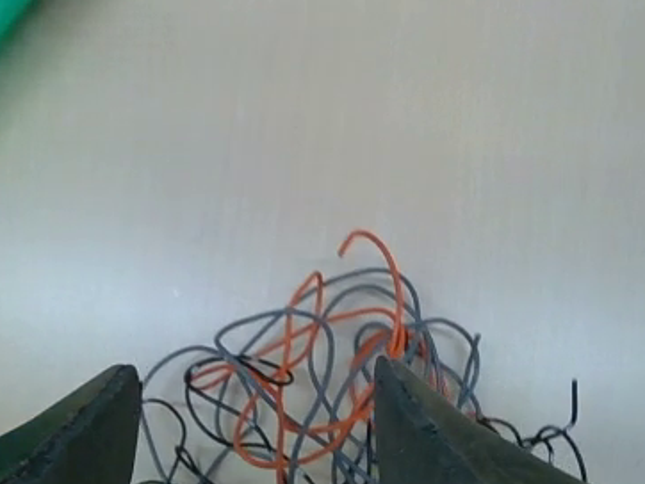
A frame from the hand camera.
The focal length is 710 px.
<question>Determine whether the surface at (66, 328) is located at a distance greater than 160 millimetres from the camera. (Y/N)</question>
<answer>Y</answer>
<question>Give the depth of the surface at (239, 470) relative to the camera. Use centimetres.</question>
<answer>around 26.5 centimetres</answer>
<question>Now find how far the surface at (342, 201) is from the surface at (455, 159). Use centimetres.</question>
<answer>around 4.8 centimetres</answer>
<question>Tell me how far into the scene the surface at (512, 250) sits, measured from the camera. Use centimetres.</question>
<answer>around 27.7 centimetres</answer>
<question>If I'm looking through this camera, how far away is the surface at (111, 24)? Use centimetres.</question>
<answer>around 30.6 centimetres</answer>
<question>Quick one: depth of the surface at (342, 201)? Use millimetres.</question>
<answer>around 285 millimetres</answer>
